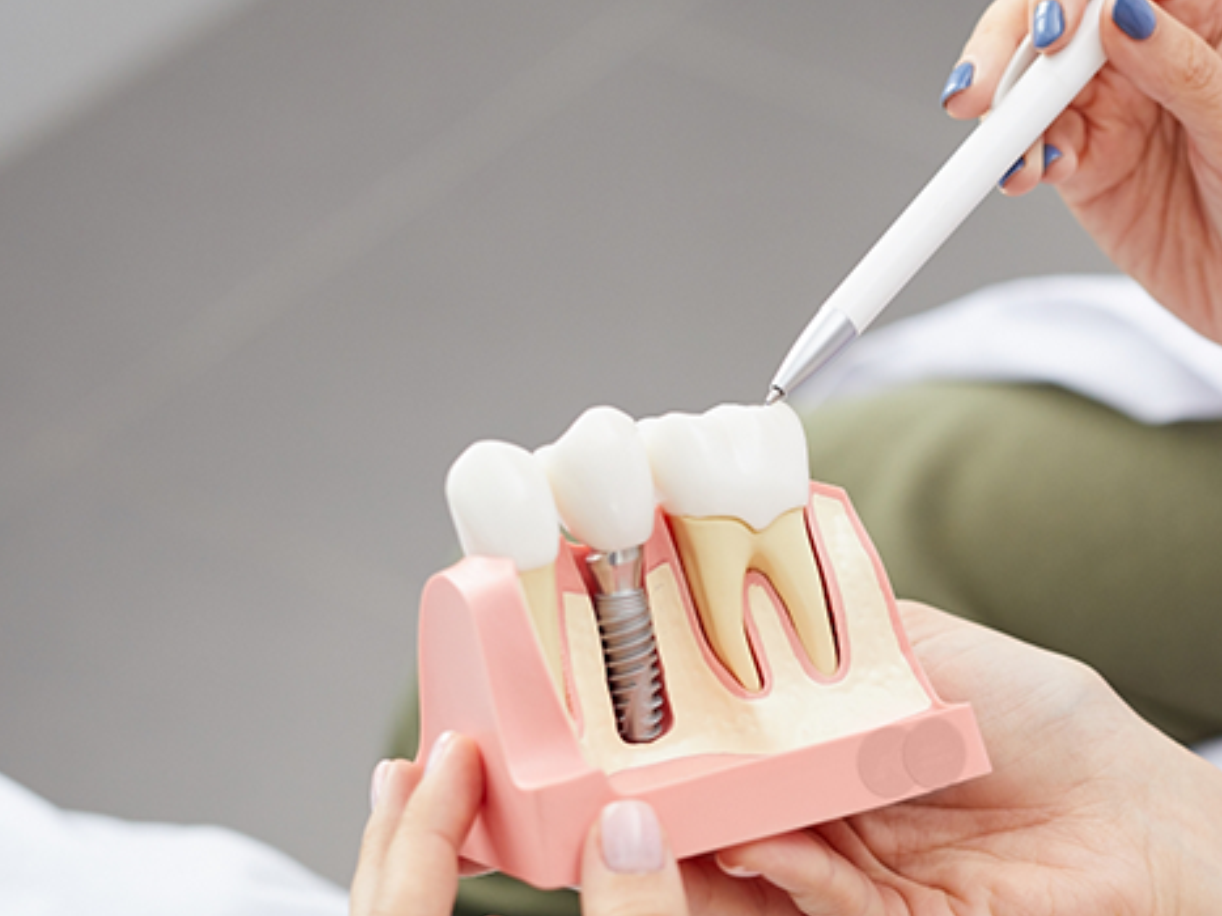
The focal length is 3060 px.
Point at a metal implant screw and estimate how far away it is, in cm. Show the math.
Position in the image: (629, 642)
Edge pixels: (613, 550), (645, 744)
Apparent span = √((645 − 613)² + (744 − 550)²) = 197 px
Physical span ≈ 3.6 cm
Distance from the camera = focal length × physical span ÷ apparent span = 3060 × 3.6 ÷ 197 = 55.9 cm
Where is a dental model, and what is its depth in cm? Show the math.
Position in the image: (671, 639)
Edge pixels: (430, 582), (974, 723)
Apparent span = √((974 − 430)² + (723 − 582)²) = 562 px
Physical span ≈ 10.3 cm
Distance from the camera = focal length × physical span ÷ apparent span = 3060 × 10.3 ÷ 562 = 56.1 cm
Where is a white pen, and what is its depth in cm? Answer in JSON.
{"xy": [956, 181], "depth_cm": 59.3}
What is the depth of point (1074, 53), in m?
0.615
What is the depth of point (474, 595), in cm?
53.3
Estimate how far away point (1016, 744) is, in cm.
59.1
